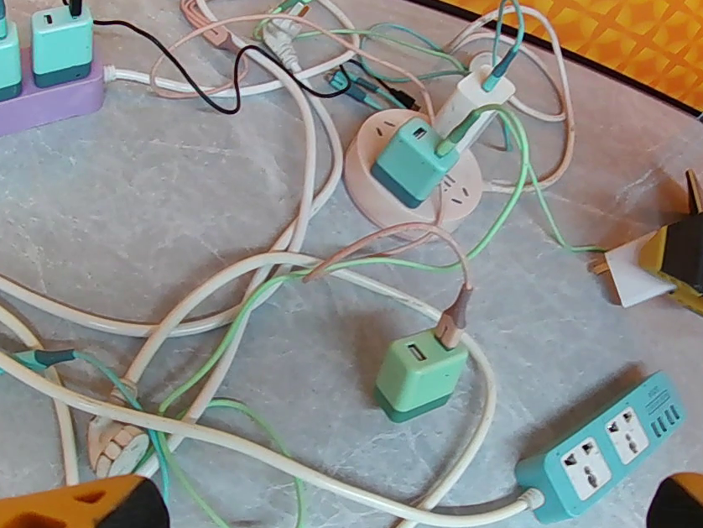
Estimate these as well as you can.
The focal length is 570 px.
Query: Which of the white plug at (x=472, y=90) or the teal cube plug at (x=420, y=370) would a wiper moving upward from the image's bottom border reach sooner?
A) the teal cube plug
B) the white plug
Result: A
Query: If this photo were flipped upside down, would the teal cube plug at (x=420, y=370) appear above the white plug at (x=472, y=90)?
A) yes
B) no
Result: A
